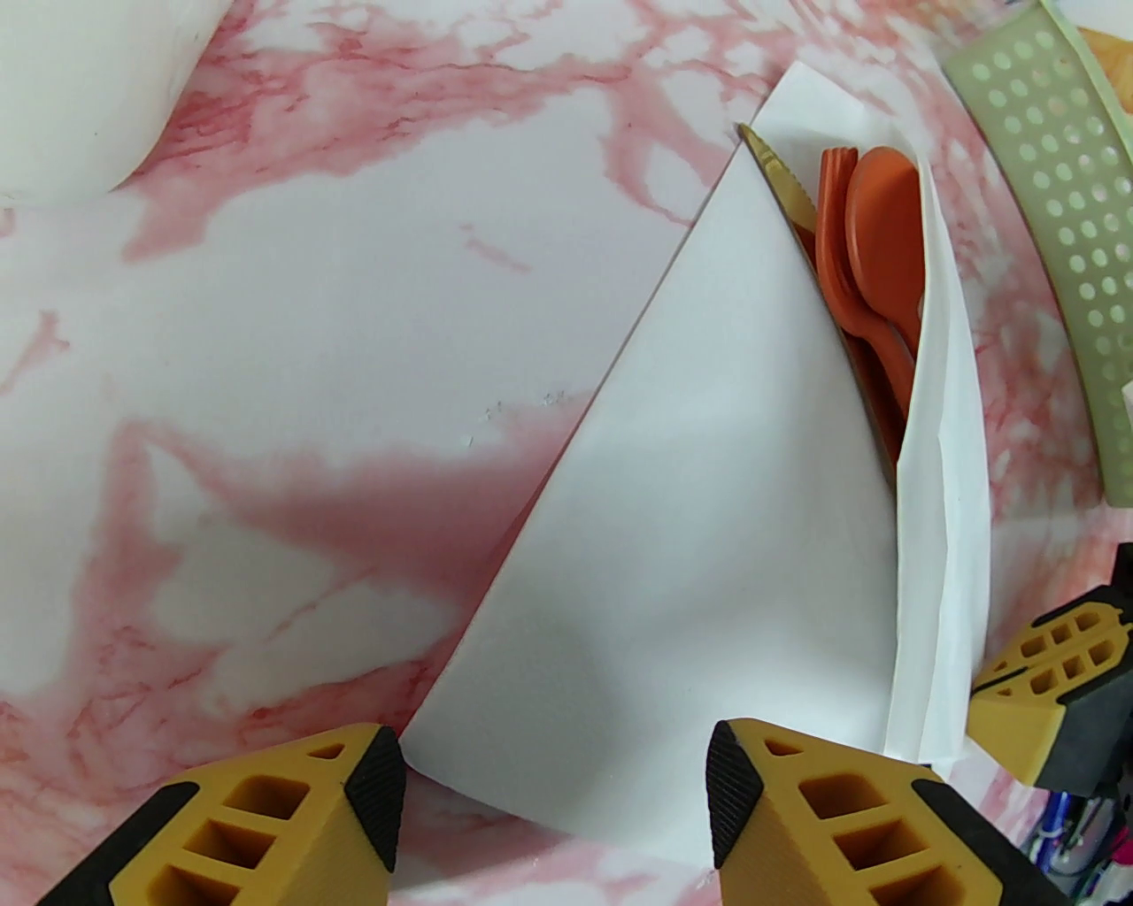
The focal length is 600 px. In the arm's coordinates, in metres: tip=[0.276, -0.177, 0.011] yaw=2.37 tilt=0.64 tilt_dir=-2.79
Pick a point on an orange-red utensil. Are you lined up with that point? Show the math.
Orange-red utensil: at (882, 199)
Spot straight below the gripper: (503, 713)
Gap right in the image ≈ 0.091 m
Gap up in the image ≈ 0.113 m
Image right, in the arm's axes = (cos(yaw), sin(yaw)) = (cos(2.37), sin(2.37)) = (-0.717, 0.697)
Image up, in the arm's axes = (-sin(yaw), cos(yaw)) = (-0.697, -0.717)
Move = gap right · image right + gap up · image up = 0.091 · (-0.717, 0.697) + 0.113 · (-0.697, -0.717) = (-0.144, -0.018) m
Goal = tip + move = (0.276, -0.177) + (-0.144, -0.018) = (0.132, -0.195) m
Length of the move = √((-0.144)² + (-0.018)²) = 0.145 m
Lined up (within 0.02 m)? 0.145 ≥ 0.02, so no
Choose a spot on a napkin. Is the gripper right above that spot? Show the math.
Napkin: at (702, 567)
Spot straight below the gripper: (503, 713)
Gap right in the image ≈ 0.041 m
Gap up in the image ≈ 0.025 m
Image right, in the arm's axes = (cos(yaw), sin(yaw)) = (cos(2.37), sin(2.37)) = (-0.717, 0.697)
Image up, in the arm's axes = (-sin(yaw), cos(yaw)) = (-0.697, -0.717)
Move = gap right · image right + gap up · image up = 0.041 · (-0.717, 0.697) + 0.025 · (-0.697, -0.717) = (-0.047, 0.011) m
Goal = tip + move = (0.276, -0.177) + (-0.047, 0.011) = (0.229, -0.166) m
Length of the move = √((-0.047)² + 0.011²) = 0.048 m
Lined up (within 0.02 m)? 0.048 ≥ 0.02, so no
